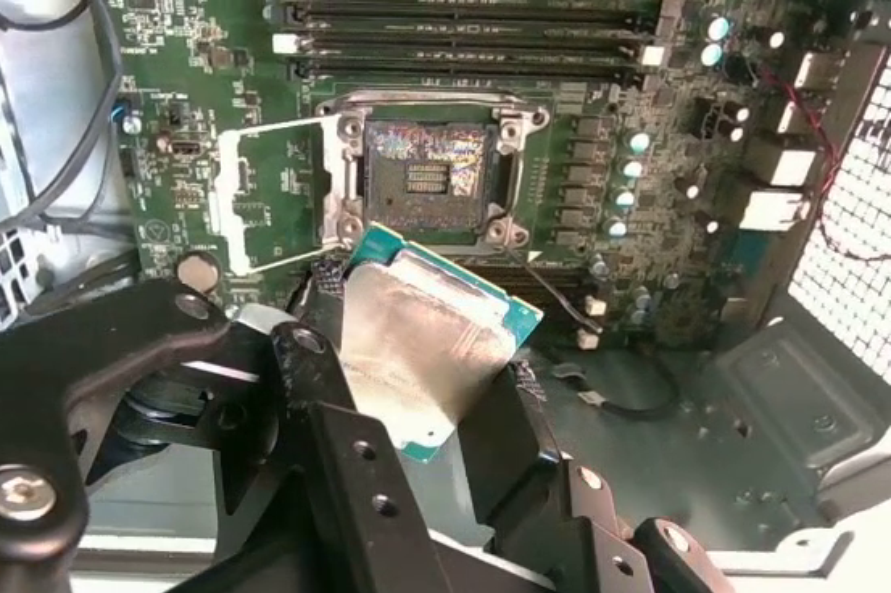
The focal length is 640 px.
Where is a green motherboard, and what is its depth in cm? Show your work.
Position in the image: (563, 140)
Edges: (124, 173), (741, 173)
Apparent span = 741 - 124 = 617 px
Actual span ≈ 28.2 cm
Depth = focal length · actual span / apparent span = 640 · 28.2 / 617 = 29.3 cm
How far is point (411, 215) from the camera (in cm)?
30.4
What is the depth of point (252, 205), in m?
0.307
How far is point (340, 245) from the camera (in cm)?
31.4
